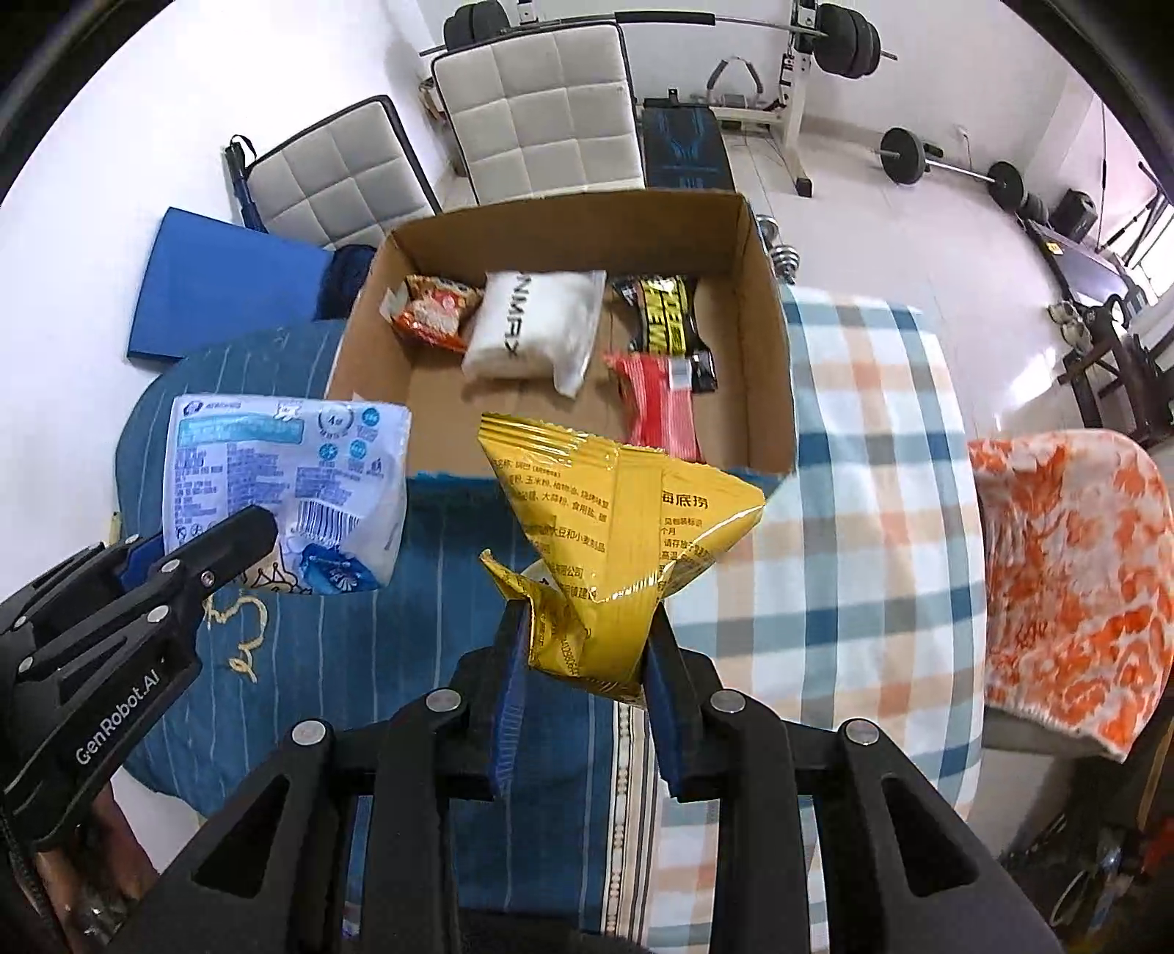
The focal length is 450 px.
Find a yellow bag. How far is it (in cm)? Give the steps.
Pixel: (625, 525)
Endpoints: (557, 676), (627, 445)
Apparent size = √((627 − 557)² + (676 − 445)²) = 241 px
True size ≈ 6.3 cm
Distance = focal length × true size ÷ apparent size = 450 × 6.3 ÷ 241 = 11.8 cm
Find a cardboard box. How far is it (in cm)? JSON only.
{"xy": [646, 230], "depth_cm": 35.4}
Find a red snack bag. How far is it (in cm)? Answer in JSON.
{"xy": [434, 312], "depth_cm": 38.2}
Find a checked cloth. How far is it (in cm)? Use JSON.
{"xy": [850, 607], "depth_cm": 31.5}
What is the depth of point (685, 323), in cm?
36.8
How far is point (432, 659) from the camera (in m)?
0.358
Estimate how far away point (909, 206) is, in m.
1.269
